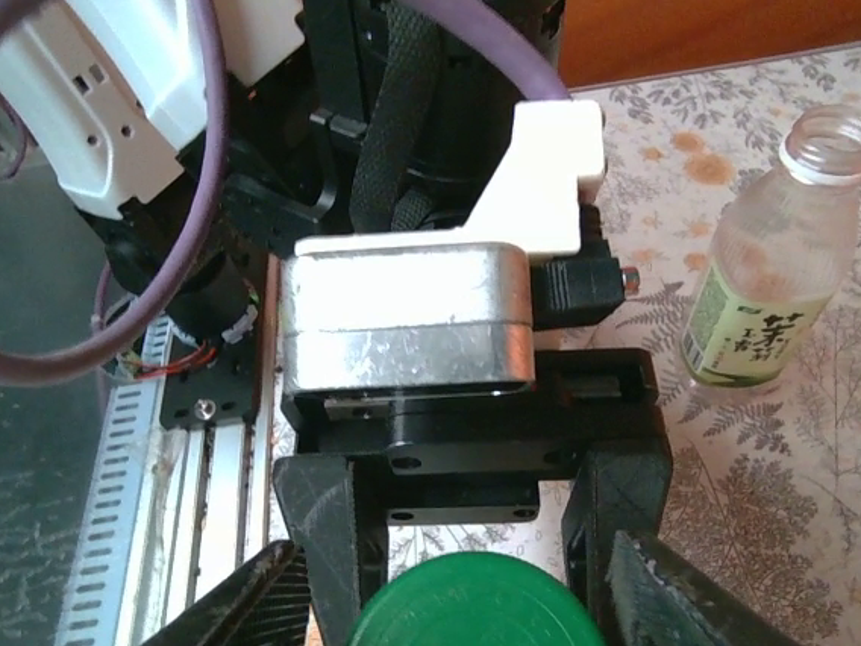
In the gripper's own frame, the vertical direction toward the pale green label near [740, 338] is down.
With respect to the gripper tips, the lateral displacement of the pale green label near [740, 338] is 0.164 meters right.
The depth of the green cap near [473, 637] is 0.078 meters.
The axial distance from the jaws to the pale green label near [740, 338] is 0.236 meters.
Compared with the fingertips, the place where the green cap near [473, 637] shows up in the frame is lower.
